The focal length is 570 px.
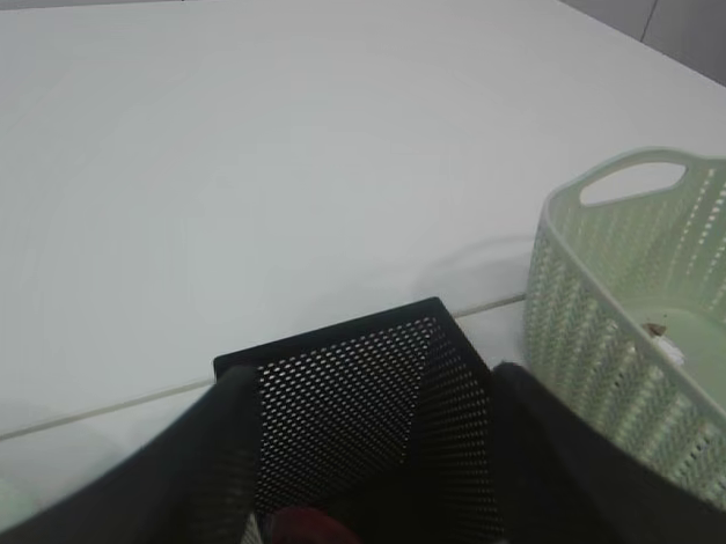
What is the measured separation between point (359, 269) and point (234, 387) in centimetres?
24.4

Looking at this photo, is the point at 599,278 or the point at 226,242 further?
the point at 226,242

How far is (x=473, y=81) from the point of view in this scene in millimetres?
571

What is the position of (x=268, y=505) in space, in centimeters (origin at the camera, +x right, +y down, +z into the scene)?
(-3.4, 8.5, 21.1)

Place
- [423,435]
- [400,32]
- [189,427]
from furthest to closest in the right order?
[400,32] > [423,435] > [189,427]

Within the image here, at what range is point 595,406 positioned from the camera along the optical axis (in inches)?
9.16

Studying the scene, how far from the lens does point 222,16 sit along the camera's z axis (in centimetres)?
65.1

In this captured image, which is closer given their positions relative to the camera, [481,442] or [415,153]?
[481,442]

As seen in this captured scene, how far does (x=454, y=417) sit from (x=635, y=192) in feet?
1.051

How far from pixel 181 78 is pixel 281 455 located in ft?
1.412

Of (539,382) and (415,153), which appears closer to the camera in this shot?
(539,382)

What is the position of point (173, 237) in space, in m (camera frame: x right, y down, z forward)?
(-0.118, -0.021, 0.356)

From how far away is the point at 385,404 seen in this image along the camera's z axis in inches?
7.99

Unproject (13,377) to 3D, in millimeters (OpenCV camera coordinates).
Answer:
(-164, 50, 272)

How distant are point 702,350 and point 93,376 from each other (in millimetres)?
318

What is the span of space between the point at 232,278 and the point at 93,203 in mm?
119

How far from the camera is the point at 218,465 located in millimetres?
91

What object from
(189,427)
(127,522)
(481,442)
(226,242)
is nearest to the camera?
(127,522)

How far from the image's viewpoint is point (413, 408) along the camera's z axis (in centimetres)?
21.3

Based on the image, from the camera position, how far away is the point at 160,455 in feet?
0.275

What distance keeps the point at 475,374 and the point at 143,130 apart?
376mm

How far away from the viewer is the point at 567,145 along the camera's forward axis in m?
0.484

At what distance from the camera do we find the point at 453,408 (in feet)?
0.607
